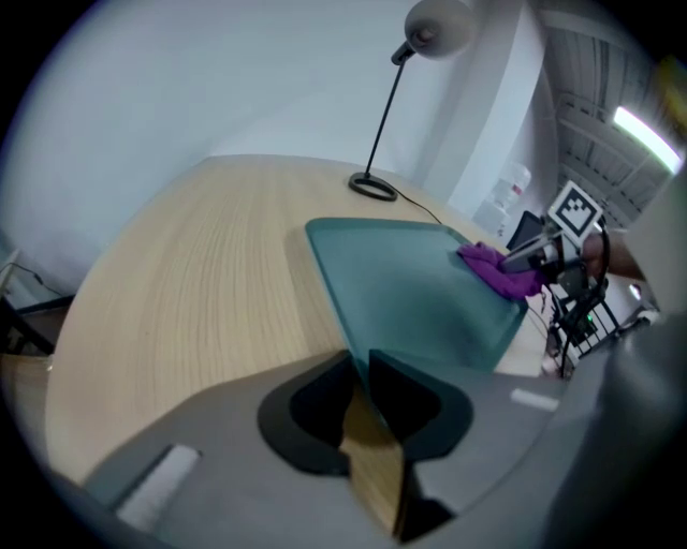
The distance between the lens and the cloth at pixel (496, 269) is twenty-one centimetres.
The additional distance from the camera to pixel (361, 210), beyond pixel (195, 305), is nineteen centimetres.
The camera depth at pixel (443, 198) is seventy-nine centimetres.
In this photo, of pixel (208, 295) and pixel (425, 183), the one closer to the camera is pixel (208, 295).
Of pixel (417, 222) and pixel (492, 329), the camera is closer to pixel (492, 329).
Straight-line distance, the cloth at pixel (496, 269) to pixel (361, 210): twenty-six centimetres.
